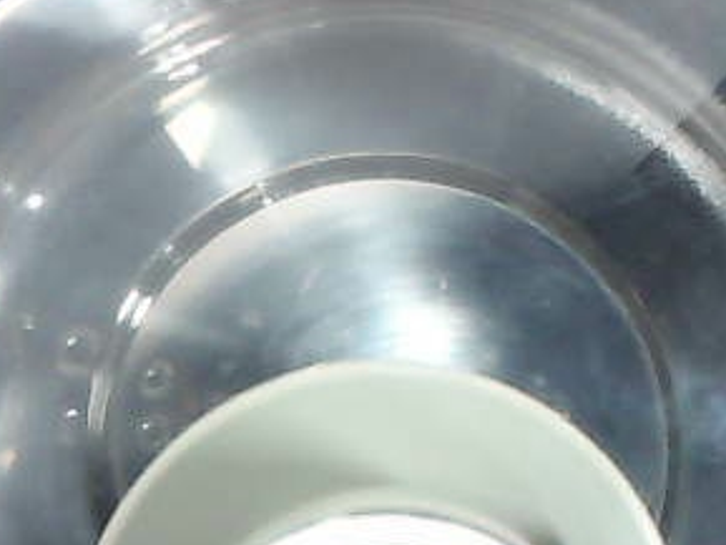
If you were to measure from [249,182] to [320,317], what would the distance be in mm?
35

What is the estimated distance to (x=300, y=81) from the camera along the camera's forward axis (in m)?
0.244

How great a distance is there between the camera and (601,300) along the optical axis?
10.12 inches

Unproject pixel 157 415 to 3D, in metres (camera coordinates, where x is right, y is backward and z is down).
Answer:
(-0.047, -0.262, 0.033)

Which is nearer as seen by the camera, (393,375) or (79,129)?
(393,375)

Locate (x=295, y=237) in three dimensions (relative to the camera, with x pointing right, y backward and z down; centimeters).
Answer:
(-1.5, -26.2, -0.8)

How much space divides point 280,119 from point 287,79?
0.033ft

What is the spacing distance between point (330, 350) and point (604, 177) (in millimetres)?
73

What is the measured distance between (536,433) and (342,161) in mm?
146

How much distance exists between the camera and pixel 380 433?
0.371 feet

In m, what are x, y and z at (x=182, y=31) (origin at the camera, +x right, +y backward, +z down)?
(-0.034, -0.219, -0.045)

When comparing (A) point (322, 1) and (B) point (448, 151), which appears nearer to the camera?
(A) point (322, 1)

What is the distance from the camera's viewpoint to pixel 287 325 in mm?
262

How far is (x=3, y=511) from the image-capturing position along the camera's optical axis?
24.4 centimetres

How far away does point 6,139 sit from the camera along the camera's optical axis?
0.704 ft

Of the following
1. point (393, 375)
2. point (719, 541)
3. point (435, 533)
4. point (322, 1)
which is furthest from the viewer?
point (719, 541)

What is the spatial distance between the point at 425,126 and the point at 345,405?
145 mm

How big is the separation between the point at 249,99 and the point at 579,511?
14.9 centimetres

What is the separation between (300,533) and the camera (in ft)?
0.306

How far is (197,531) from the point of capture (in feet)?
0.369

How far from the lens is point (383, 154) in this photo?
25.6cm

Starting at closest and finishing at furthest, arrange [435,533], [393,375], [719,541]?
1. [435,533]
2. [393,375]
3. [719,541]
